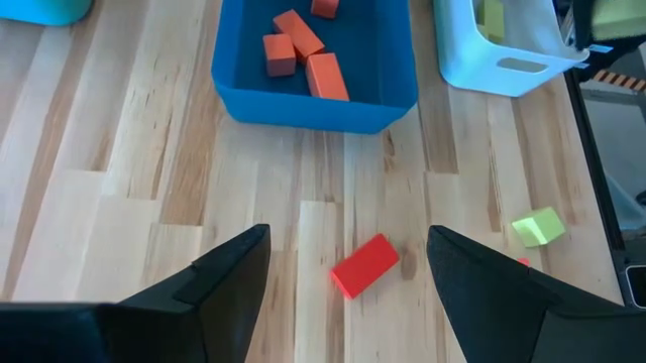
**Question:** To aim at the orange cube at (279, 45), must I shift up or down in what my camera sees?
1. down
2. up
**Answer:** 2. up

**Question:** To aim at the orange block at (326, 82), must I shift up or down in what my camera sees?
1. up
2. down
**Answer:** 1. up

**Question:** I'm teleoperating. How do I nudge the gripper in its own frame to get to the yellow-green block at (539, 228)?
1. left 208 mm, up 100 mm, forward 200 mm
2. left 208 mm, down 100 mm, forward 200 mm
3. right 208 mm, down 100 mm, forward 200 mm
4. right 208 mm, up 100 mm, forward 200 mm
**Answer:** 3. right 208 mm, down 100 mm, forward 200 mm

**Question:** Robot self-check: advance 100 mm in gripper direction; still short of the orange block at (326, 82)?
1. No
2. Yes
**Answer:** 2. Yes

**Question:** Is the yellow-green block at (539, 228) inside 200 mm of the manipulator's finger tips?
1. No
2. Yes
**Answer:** 1. No

